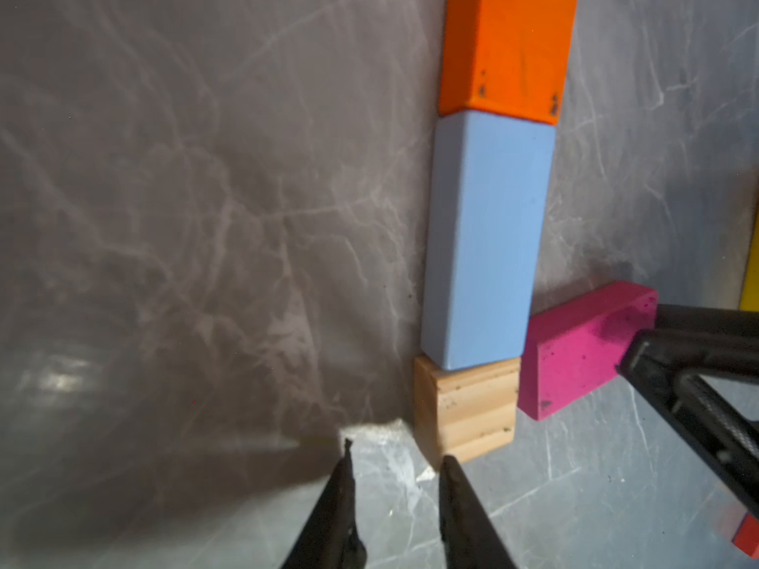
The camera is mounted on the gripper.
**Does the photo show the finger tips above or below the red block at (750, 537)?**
above

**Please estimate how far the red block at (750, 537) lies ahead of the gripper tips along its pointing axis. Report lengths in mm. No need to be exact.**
111 mm

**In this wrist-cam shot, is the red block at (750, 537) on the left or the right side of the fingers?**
right

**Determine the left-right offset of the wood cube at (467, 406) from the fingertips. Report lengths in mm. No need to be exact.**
20 mm right

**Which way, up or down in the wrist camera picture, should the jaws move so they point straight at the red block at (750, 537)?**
down

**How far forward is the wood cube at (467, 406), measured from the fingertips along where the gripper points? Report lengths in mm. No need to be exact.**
9 mm

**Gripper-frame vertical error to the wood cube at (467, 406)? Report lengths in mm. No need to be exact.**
16 mm up

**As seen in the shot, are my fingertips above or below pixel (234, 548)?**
above

